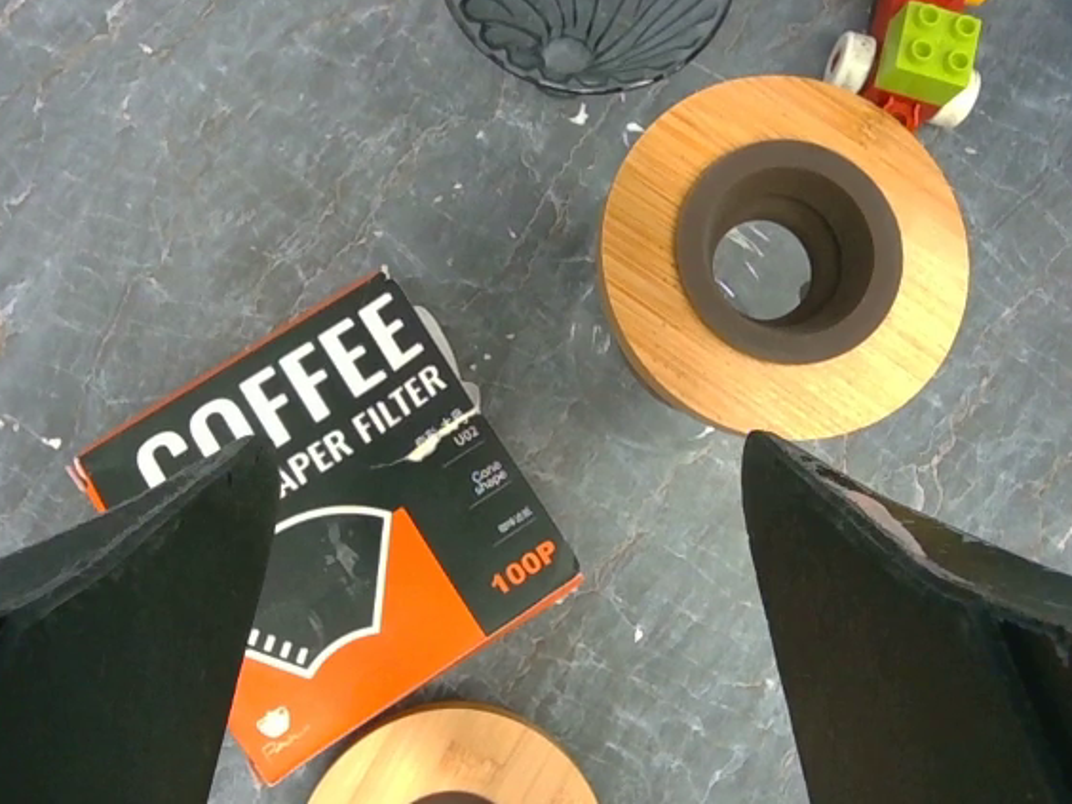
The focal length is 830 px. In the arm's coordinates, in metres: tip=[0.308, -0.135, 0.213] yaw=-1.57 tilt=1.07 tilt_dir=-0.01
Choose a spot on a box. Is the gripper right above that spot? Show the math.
Box: pixel (422, 557)
Where the gripper would land: (501, 478)
Gap right in the picture: about -0.028 m
Gap up in the picture: about -0.027 m
Picture right, in the arm's axes = (cos(yaw), sin(yaw)) = (cos(-1.57), sin(-1.57)) = (0.001, -1.000)
Picture up, in the arm's axes = (-sin(yaw), cos(yaw)) = (1.000, 0.001)
Move = gap right * picture right + gap up * picture up = -0.028 * (0.001, -1.000) + (-0.027) * (1.000, 0.001) = (-0.027, 0.028) m
Goal = tip + move = (0.308, -0.135) + (-0.027, 0.028) = (0.281, -0.107) m
Distance to move = sqrt((-0.027)^2 + 0.028^2) = 0.039 m
Lined up (within 0.02 m)? 0.039 >= 0.02, so no
